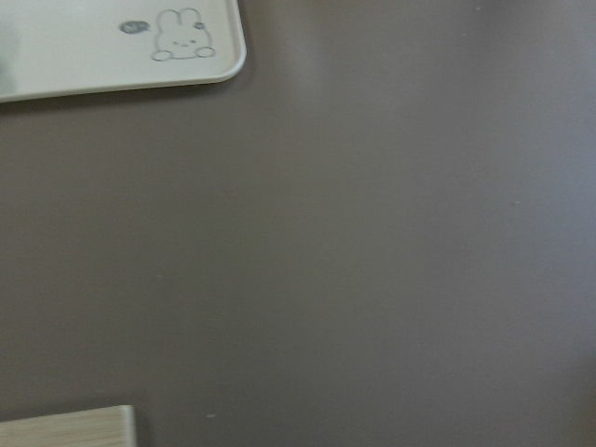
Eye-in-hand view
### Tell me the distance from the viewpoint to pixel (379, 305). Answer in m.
0.350 m.

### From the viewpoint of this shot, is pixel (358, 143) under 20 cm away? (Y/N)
N.

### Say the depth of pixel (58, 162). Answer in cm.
36.7 cm.

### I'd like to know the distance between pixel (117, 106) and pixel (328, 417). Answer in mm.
319 mm.

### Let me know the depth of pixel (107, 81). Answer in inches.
15.5 in.

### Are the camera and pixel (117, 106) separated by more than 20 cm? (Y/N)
Y.

